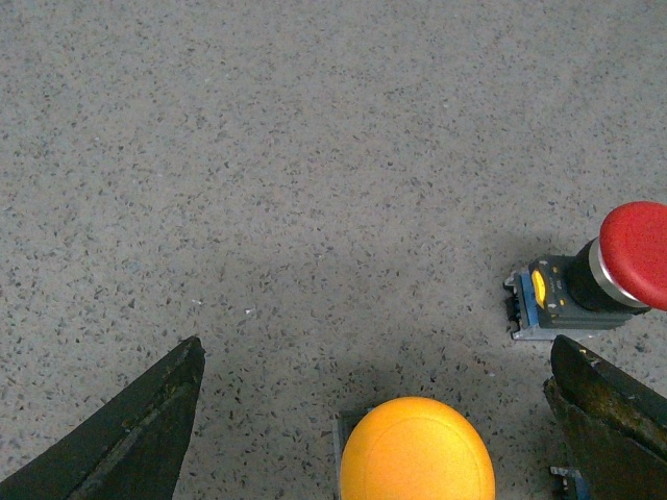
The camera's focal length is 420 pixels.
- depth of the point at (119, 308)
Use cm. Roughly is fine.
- Depth: 18 centimeters.
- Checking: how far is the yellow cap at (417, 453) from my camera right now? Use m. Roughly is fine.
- Roughly 0.09 meters from the viewpoint.
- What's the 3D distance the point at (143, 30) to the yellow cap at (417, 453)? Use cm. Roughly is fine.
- roughly 28 centimeters
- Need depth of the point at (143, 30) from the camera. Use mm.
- Depth: 253 millimeters.
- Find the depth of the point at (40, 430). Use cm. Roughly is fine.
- 16 centimeters or so.
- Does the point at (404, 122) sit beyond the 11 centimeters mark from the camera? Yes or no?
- Yes
